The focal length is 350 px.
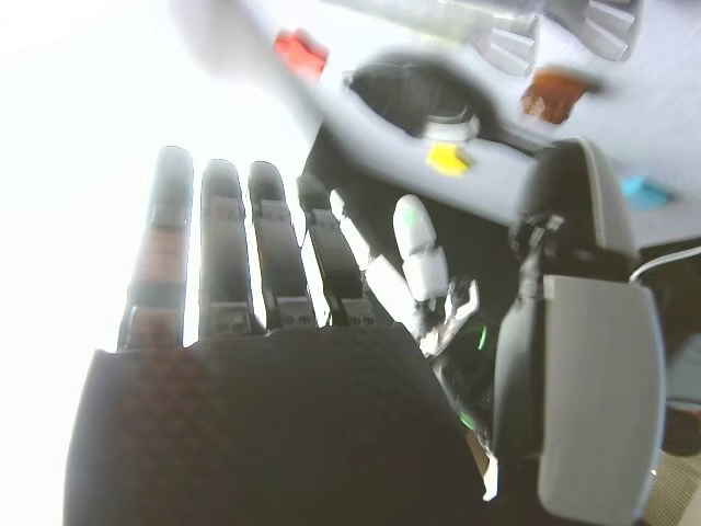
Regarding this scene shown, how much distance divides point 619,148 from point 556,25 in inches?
6.04

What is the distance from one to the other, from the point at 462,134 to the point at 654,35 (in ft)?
0.569

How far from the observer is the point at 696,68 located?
0.648 ft

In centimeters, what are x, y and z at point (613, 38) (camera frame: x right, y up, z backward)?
(16.6, 15.4, -20.7)

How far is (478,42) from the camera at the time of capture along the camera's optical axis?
0.262m

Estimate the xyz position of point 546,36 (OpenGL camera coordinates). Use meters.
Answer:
(0.134, 0.170, -0.231)

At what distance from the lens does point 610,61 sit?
226mm

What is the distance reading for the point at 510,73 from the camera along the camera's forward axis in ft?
0.921

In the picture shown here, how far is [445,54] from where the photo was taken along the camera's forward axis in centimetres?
29.0

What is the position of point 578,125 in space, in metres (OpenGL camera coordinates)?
(0.207, 0.143, -0.308)

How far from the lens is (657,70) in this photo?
21.4 cm

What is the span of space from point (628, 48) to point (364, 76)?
0.736 ft

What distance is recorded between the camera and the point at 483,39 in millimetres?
258

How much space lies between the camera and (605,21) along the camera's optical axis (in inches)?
7.83

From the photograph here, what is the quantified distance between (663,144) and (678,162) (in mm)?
30

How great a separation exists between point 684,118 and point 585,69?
3.24 inches

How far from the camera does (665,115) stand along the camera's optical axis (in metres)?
0.247
